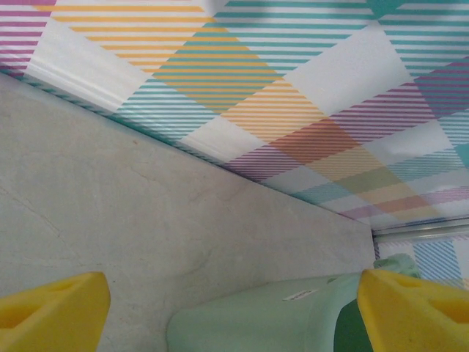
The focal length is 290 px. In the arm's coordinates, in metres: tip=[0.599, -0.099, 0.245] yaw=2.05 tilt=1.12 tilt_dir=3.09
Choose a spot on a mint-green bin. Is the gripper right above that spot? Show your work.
Mint-green bin: pixel (305, 314)
Going straight down, the gripper lands at: (38, 301)
Error right in the picture ≈ 0.100 m
Error up in the picture ≈ -0.011 m
Picture right, in the arm's axes = (cos(yaw), sin(yaw)) = (cos(2.05), sin(2.05)) = (-0.461, 0.887)
Picture up, in the arm's axes = (-sin(yaw), cos(yaw)) = (-0.887, -0.461)
Move = error right · picture right + error up · picture up = 0.100 · (-0.461, 0.887) + (-0.011) · (-0.887, -0.461) = (-0.036, 0.094) m
Target = tip + move = (0.599, -0.099) + (-0.036, 0.094) = (0.563, -0.005) m
Length of the move = √((-0.036)² + 0.094²) = 0.101 m
Lined up (within 0.02 m)? 0.101 ≥ 0.02, so no
